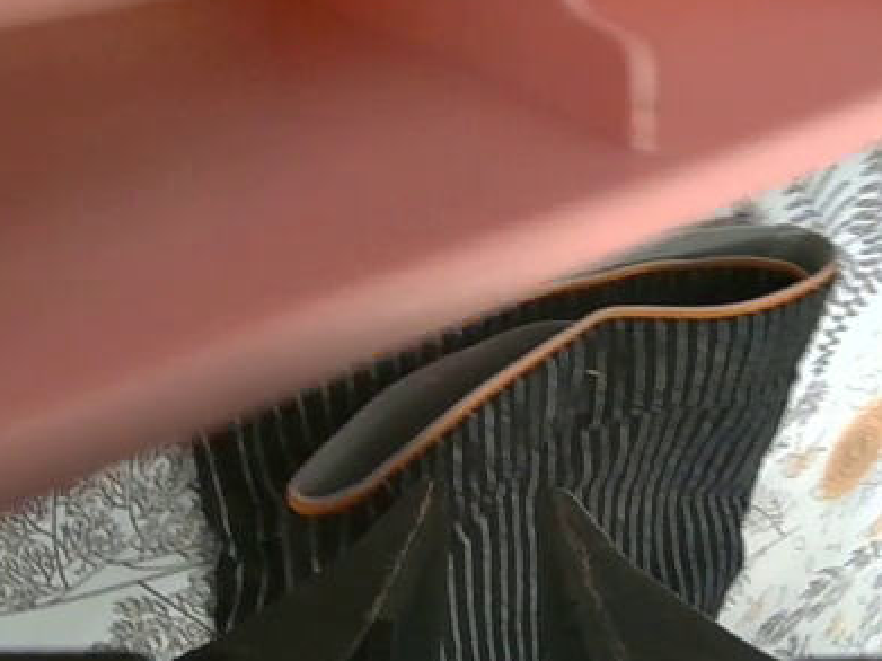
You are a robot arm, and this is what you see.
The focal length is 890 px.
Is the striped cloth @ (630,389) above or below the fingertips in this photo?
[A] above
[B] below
[A] above
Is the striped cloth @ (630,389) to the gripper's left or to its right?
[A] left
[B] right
[B] right
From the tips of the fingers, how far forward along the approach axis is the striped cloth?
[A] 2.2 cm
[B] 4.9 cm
[B] 4.9 cm
